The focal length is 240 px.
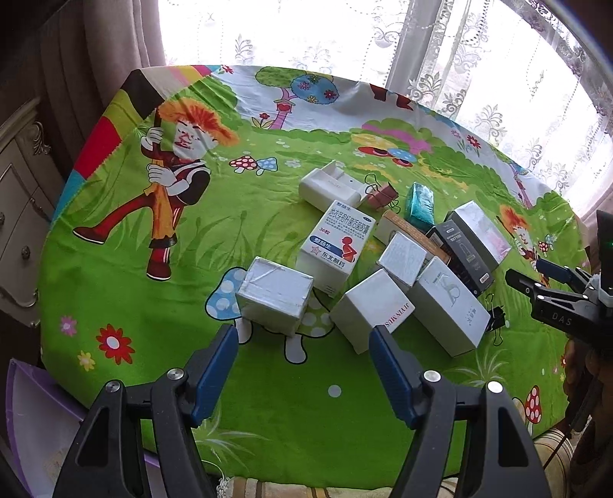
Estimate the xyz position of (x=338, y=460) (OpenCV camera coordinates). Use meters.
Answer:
(0.027, 0.143, 0.127)

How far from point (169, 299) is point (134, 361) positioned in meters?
0.061

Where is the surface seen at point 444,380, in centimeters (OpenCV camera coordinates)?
(5.2, 4.2, 6.6)

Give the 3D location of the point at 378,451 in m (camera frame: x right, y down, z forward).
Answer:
(0.058, 0.143, 0.132)

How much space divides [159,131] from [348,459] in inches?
15.29

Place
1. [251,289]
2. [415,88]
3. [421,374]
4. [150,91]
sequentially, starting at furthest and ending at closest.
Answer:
[415,88] > [150,91] > [251,289] > [421,374]

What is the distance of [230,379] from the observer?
150mm

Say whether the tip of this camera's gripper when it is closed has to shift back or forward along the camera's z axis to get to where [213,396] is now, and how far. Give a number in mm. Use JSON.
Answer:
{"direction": "back", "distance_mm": 54}

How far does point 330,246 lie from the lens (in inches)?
6.80

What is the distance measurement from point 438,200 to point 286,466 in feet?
1.188

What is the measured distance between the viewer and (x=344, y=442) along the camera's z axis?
5.32 inches

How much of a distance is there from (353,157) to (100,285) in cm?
35.1

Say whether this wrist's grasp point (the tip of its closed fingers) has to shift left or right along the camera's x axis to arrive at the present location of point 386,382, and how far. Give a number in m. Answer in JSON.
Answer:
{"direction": "right", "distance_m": 0.035}

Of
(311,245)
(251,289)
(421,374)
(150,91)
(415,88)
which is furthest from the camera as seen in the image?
(415,88)

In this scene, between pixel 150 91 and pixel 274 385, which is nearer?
pixel 274 385

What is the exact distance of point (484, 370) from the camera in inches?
6.73

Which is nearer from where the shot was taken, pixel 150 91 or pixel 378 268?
pixel 378 268

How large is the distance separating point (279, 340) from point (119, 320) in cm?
13.7

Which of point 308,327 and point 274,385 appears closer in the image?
point 274,385

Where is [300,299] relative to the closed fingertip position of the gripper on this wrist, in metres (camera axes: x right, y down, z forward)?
(-0.001, -0.013, 0.018)

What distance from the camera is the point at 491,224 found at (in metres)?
0.236

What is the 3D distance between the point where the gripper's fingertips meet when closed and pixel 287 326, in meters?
0.030

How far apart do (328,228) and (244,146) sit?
0.689 feet

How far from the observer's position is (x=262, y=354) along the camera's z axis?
0.163 meters

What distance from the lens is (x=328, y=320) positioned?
18.4 cm

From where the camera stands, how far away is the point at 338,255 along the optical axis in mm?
170

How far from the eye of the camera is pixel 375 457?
12.9 centimetres
